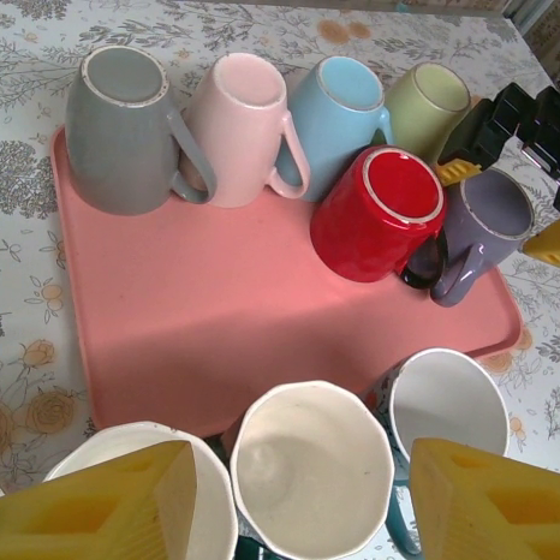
Reading the picture as a north-up map, is the upright cream ceramic mug at (313, 471) further south than the pale green ceramic mug at (426, 106)? Format: JSON
Answer:
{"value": "yes"}
With y pointing up, when moving the mouse from the upright cream ceramic mug at (313, 471) to the purple glazed ceramic mug at (483, 219), is the vertical offset negative or positive? Format: JSON
Answer:
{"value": "positive"}
